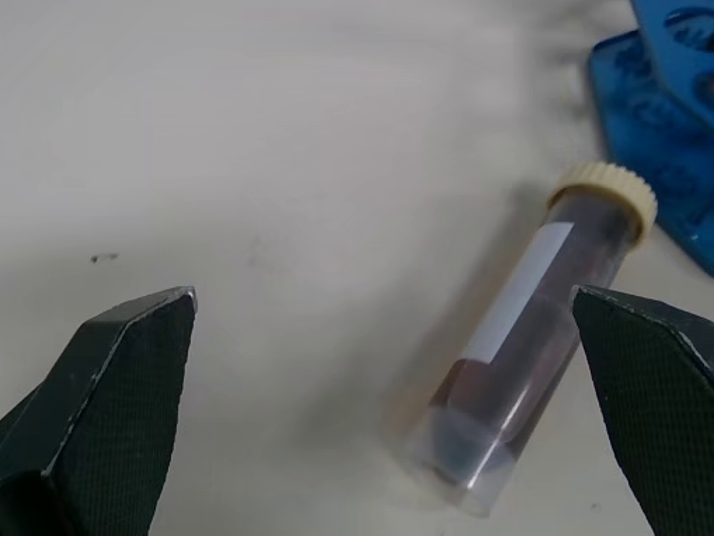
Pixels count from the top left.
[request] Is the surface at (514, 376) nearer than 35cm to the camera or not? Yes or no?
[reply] Yes
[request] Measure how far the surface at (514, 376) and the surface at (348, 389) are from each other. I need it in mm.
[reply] Roughly 49mm
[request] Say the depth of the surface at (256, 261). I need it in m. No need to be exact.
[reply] Roughly 0.19m
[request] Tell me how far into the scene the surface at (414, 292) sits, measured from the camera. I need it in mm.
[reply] Roughly 190mm
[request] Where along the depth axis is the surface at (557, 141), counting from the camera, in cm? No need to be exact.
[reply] Roughly 23cm
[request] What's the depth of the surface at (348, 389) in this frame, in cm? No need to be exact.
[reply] Roughly 17cm
